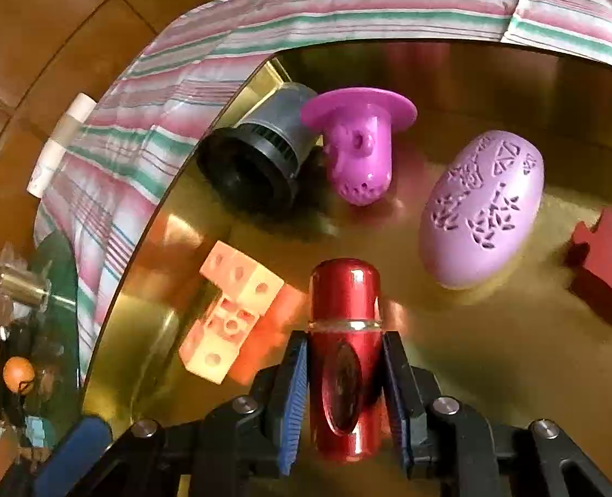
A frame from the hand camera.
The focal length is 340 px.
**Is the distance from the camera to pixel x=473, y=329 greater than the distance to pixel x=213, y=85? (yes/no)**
no

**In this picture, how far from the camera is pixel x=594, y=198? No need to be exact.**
11 cm

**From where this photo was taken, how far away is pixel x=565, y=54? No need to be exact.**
9 cm

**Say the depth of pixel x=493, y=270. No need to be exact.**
11 cm

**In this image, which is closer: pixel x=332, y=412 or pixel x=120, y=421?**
pixel x=332, y=412

